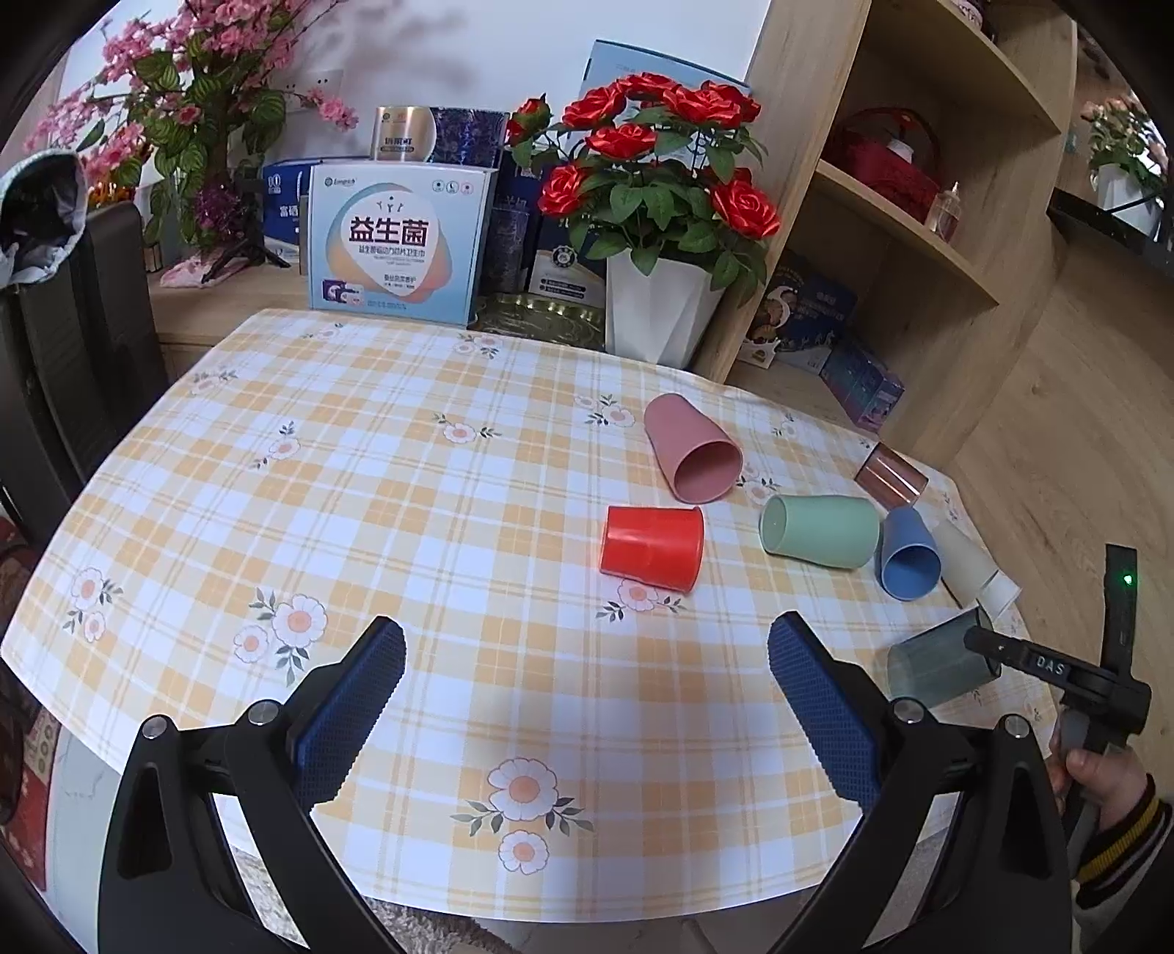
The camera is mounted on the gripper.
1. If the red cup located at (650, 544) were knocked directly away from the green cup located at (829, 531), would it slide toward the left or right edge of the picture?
Left.
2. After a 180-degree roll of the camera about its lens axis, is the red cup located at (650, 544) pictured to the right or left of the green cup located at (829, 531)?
Right.
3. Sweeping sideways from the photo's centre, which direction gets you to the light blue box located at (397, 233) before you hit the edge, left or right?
Left.
